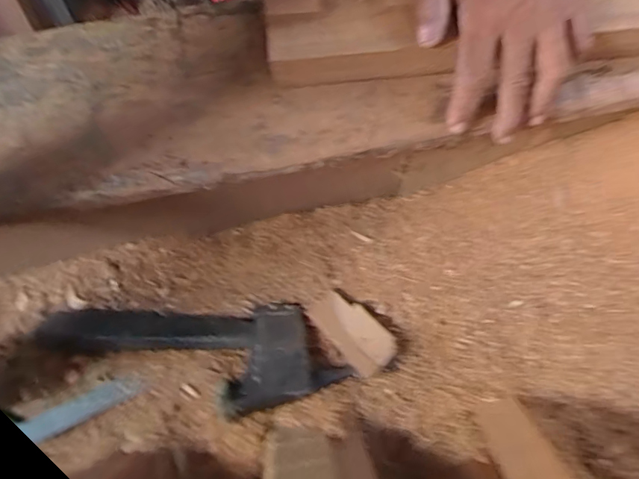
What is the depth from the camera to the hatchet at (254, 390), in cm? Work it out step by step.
Edges: (34, 337), (308, 329)
Actual span across the view ≈ 32.4 cm
Apparent span = √((308 − 34)² + (337 − 329)²) = 274 px
Focal length ≈ 450 px
Depth = focal length × actual span / apparent span = 450 × 32.4 / 274 = 53.2 cm
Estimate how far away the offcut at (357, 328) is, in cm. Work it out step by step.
Edges: (320, 297), (386, 366)
Actual span across the view ≈ 11.2 cm
Apparent span = √((386 − 320)² + (366 − 297)²) = 95 px
Depth = focal length × actual span / apparent span = 450 × 11.2 / 95 = 53.1 cm
